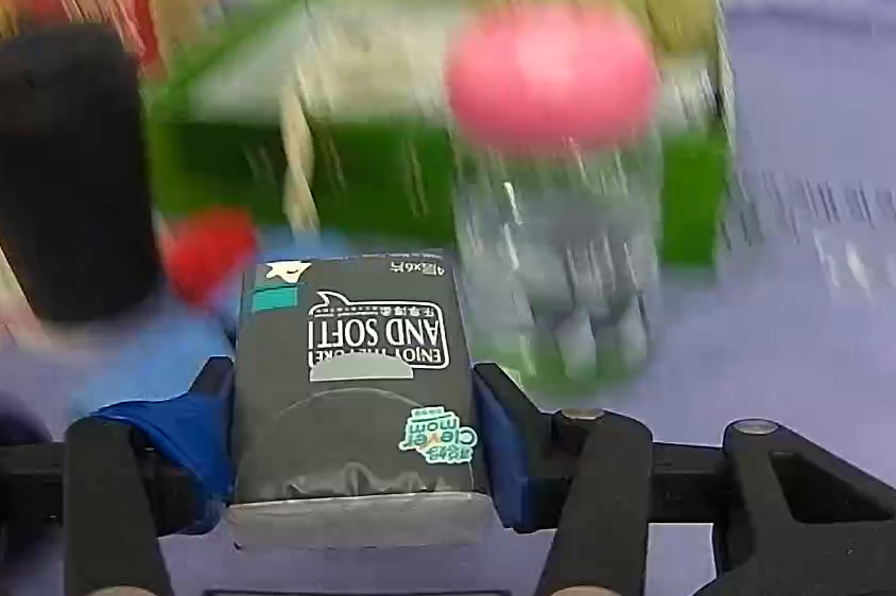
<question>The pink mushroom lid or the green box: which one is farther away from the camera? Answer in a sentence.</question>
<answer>Given the pink mushroom lid and the green box, the farther one from the lens is the green box.</answer>
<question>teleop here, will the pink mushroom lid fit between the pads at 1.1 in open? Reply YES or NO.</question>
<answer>NO</answer>
